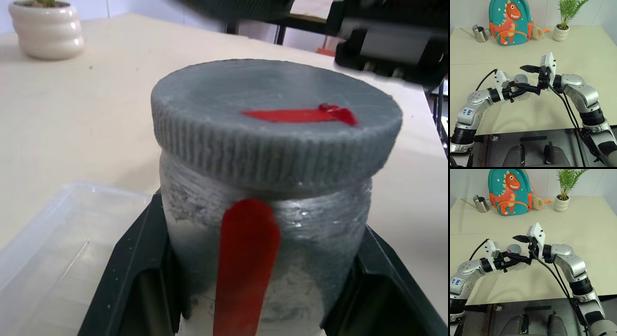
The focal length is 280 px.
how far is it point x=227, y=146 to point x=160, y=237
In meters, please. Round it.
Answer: 0.03
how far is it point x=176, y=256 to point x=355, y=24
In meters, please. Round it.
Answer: 0.09
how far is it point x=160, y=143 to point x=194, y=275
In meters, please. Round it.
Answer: 0.03
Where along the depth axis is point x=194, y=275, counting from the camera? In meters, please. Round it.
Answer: 0.06
